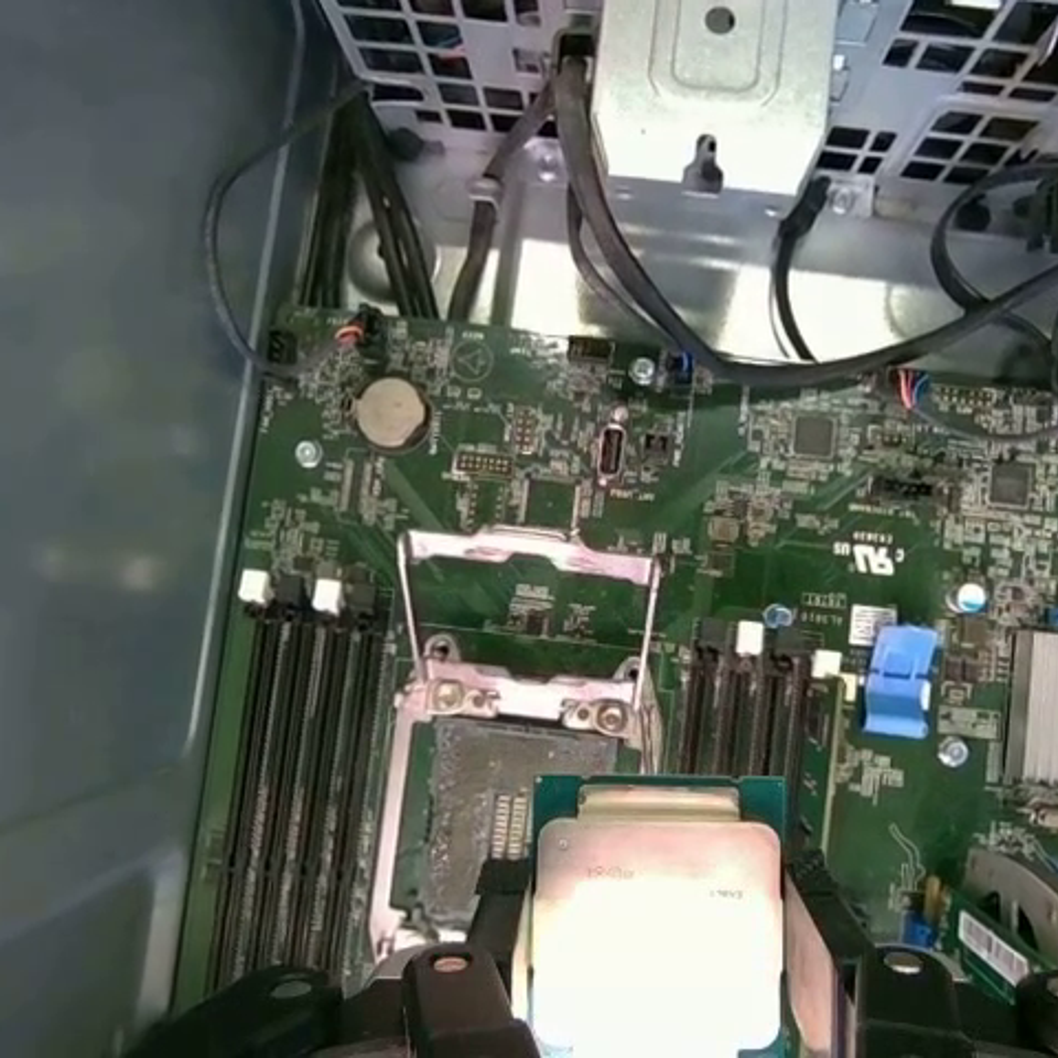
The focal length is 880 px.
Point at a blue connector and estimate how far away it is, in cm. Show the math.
Location: (898, 682)
Endpoints: (892, 734), (905, 627)
Size in the image = sqrt((905 - 892)**2 + (734 - 627)**2) = 108 px
True size ~ 3.0 cm
Distance = focal length * true size / size in the image = 880 * 3.0 / 108 = 24.4 cm
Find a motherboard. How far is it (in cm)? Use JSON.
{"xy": [995, 651], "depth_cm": 24.9}
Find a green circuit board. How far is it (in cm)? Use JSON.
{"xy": [818, 505], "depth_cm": 25.3}
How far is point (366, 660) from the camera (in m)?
0.248
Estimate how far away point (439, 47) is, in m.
0.230
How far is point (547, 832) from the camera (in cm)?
15.1
